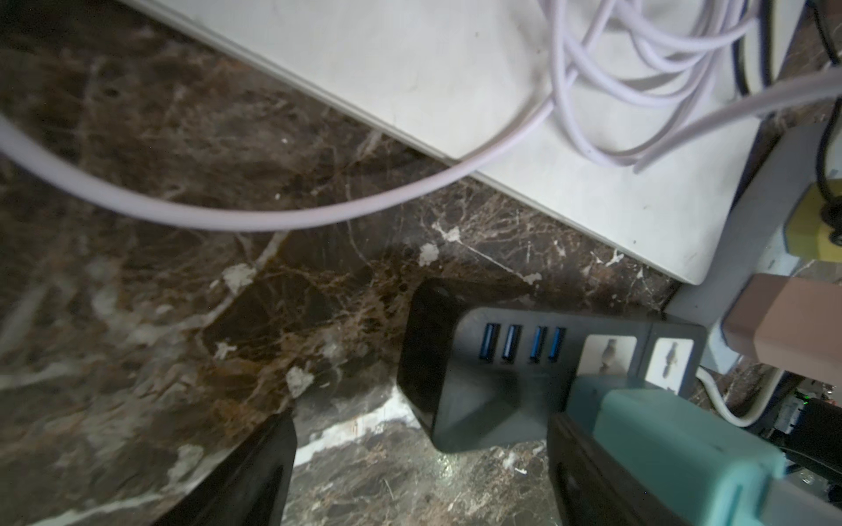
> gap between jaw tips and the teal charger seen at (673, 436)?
Approx. 3.0 inches
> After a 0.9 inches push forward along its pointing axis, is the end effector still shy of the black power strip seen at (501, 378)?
No
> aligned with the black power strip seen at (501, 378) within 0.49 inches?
No
